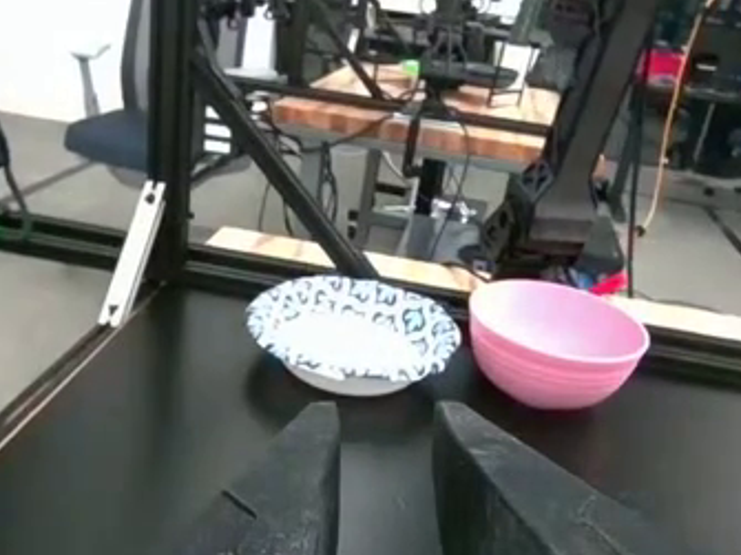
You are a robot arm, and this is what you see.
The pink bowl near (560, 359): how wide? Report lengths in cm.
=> Around 14.7 cm across.
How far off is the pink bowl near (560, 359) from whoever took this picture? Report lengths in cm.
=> Roughly 55.5 cm.
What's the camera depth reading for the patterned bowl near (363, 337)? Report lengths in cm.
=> Its depth is about 67.1 cm.
